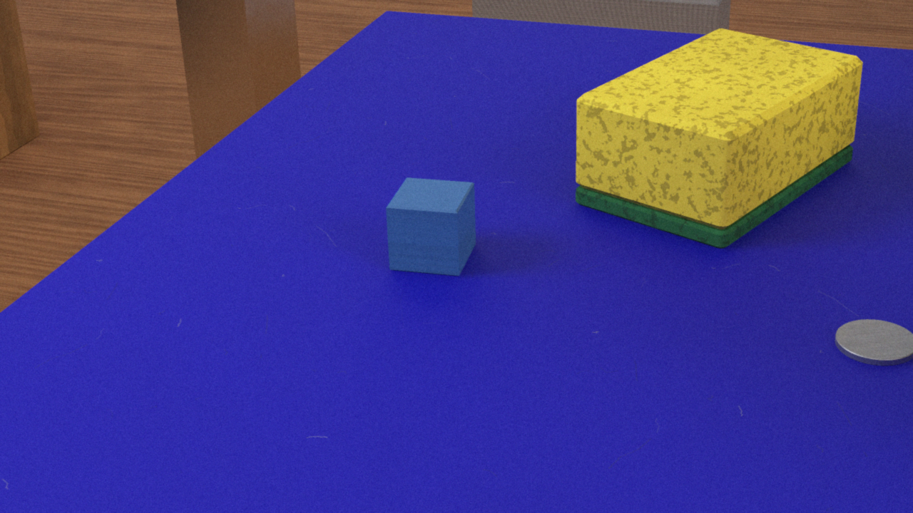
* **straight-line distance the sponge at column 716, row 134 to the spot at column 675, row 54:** 0.069m
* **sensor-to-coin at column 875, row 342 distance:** 0.355m
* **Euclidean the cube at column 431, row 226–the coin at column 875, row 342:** 0.128m
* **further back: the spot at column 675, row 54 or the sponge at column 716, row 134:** the spot at column 675, row 54
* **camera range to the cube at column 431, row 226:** 0.393m
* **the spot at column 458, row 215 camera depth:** 0.391m
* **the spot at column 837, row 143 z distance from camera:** 0.451m
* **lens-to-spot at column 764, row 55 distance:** 0.453m
